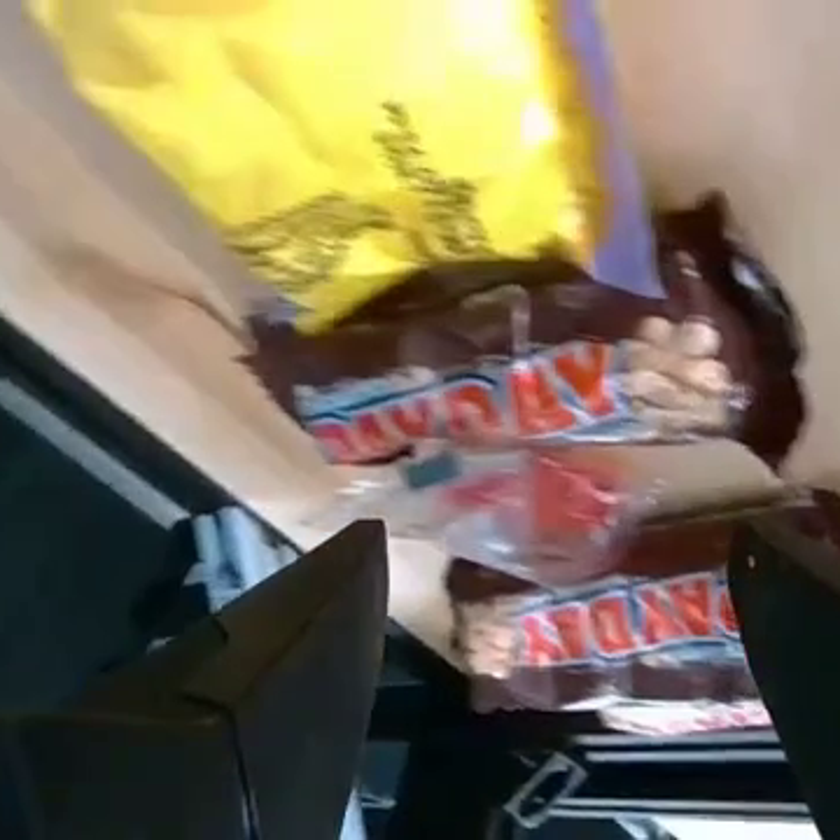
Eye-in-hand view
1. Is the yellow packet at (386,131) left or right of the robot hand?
The answer is left.
